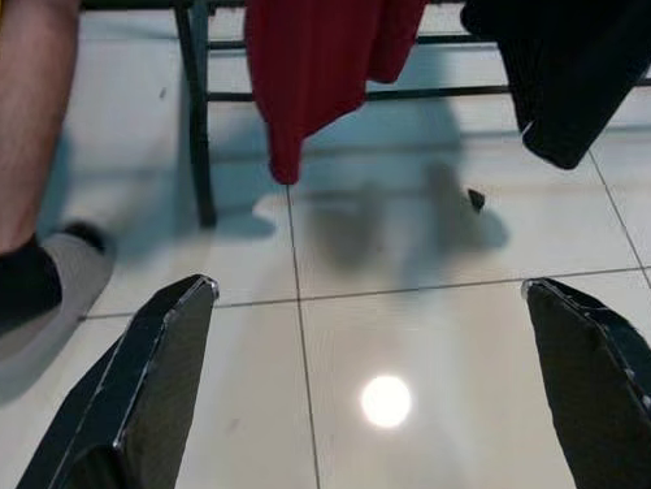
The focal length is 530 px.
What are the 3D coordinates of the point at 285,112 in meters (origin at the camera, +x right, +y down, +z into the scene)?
(-0.048, -0.160, 0.639)

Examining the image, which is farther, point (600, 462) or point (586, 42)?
point (586, 42)

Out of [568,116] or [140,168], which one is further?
[140,168]

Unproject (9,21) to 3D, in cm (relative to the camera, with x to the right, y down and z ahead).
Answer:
(-34.6, -24.5, 58.3)

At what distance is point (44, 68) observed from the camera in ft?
1.985

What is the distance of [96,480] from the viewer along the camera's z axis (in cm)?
6.8

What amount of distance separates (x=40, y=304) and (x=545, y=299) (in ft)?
2.411

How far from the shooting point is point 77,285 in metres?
0.760

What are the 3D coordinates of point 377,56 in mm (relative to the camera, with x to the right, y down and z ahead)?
(76, -272, 757)

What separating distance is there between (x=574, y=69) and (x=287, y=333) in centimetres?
51.9

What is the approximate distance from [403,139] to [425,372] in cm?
43.1

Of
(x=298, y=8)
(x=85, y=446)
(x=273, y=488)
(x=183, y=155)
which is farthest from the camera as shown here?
(x=183, y=155)

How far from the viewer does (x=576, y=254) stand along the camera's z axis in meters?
0.885

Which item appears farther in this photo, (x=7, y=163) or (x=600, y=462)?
(x=7, y=163)

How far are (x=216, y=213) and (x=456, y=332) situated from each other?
42.6cm

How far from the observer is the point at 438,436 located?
29.04 inches

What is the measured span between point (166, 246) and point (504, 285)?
1.781 ft

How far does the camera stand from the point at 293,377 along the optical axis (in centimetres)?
76.6

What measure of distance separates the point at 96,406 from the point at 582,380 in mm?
73

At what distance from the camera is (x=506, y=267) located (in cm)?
86.6

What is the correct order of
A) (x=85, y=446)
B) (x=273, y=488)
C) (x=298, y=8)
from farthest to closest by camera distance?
(x=273, y=488)
(x=298, y=8)
(x=85, y=446)

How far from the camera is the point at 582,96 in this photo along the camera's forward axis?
61.2 cm

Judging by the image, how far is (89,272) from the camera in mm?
784
